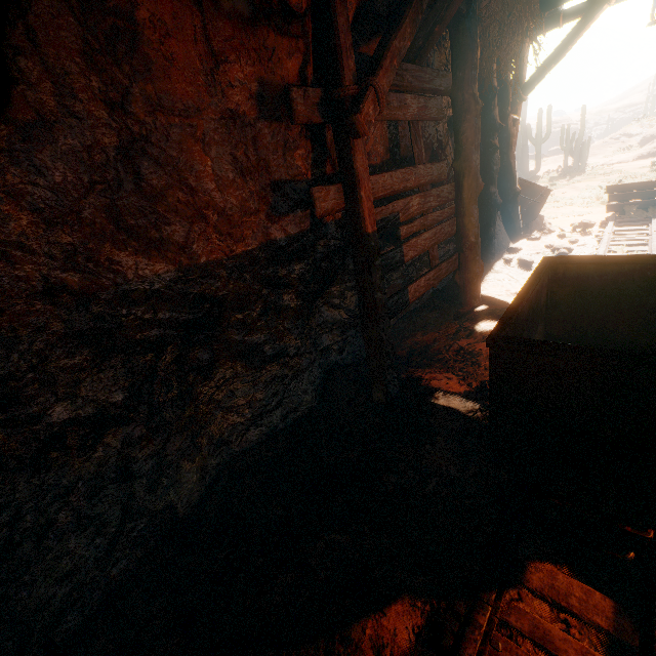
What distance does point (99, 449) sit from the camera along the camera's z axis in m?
2.29

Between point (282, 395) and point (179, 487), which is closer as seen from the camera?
point (179, 487)

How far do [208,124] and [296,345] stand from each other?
7.29ft

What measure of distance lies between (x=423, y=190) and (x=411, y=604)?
414cm

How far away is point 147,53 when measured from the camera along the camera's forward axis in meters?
1.88

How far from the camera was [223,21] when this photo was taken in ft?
7.16

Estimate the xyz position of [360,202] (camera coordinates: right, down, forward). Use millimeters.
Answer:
(285, -1109, 2896)

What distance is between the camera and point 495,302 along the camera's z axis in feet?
17.0

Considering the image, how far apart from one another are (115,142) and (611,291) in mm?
3572

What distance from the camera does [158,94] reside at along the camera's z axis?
201cm

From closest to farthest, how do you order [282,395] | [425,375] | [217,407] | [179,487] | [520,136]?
[179,487]
[217,407]
[282,395]
[425,375]
[520,136]

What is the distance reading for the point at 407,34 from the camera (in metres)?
2.77

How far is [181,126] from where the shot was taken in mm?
2148

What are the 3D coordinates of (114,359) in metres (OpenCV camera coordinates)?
(-1.53, 0.22, 2.34)

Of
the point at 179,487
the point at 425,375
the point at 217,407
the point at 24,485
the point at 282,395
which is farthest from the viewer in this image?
the point at 425,375

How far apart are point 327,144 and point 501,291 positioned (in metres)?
4.14

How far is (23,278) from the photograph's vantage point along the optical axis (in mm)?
1825

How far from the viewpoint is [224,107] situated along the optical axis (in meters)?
2.34

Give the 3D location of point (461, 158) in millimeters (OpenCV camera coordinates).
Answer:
(1814, -2301, 4449)

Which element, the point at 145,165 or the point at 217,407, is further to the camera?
the point at 217,407

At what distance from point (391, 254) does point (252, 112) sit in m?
1.93

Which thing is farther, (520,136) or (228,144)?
(520,136)

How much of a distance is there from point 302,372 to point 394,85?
10.5 ft
